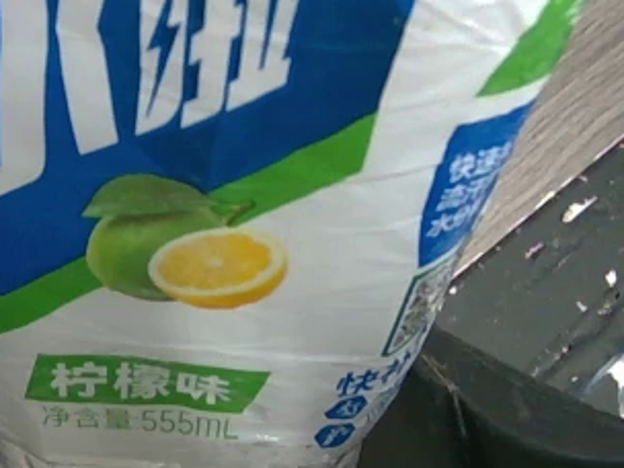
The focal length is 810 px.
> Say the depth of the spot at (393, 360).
9.0 centimeters
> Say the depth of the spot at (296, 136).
6.3 centimeters
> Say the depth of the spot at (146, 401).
8.8 centimeters
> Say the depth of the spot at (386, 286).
7.7 centimeters
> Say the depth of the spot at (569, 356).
30.2 centimeters
